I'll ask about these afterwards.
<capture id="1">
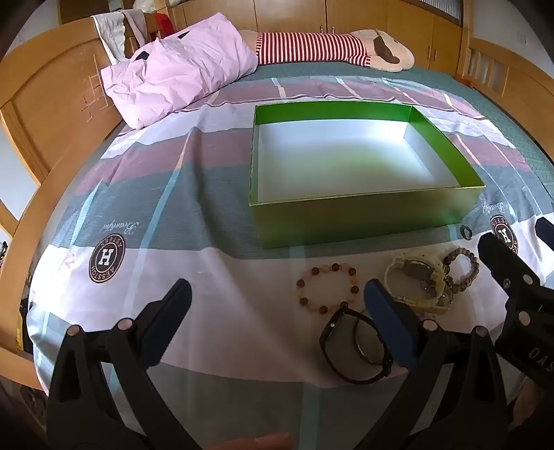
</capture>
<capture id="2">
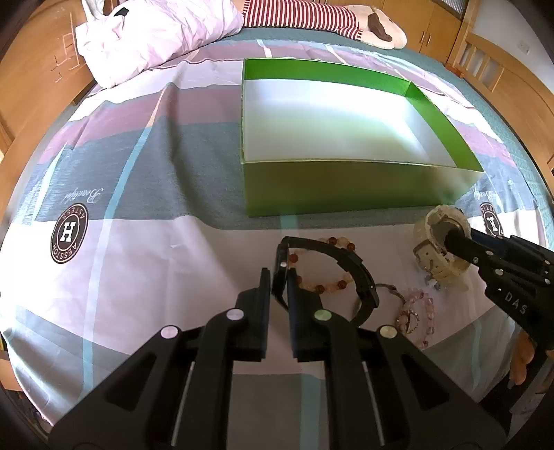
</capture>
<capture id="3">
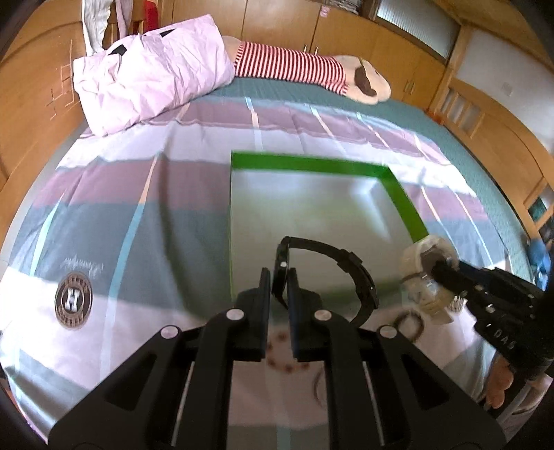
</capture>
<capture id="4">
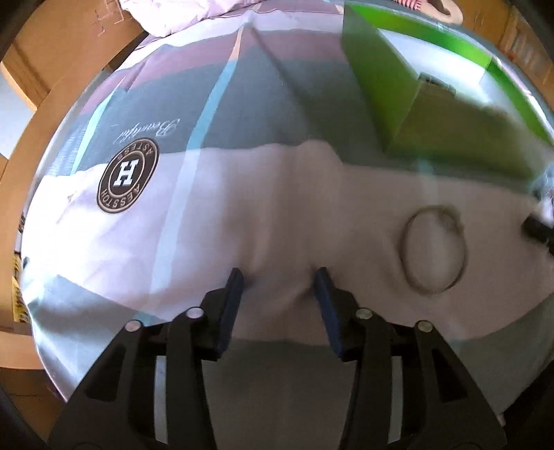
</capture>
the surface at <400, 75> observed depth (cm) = 10
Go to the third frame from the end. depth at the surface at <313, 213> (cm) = 19
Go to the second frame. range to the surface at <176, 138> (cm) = 23
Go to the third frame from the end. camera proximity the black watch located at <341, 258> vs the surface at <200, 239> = black watch located at <341, 258>
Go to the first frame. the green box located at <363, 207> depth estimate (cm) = 18
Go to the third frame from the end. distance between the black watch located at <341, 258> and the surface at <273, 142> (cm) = 17
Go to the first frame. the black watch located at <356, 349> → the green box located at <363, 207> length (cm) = 13
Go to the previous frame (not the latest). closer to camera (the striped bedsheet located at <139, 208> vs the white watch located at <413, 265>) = white watch
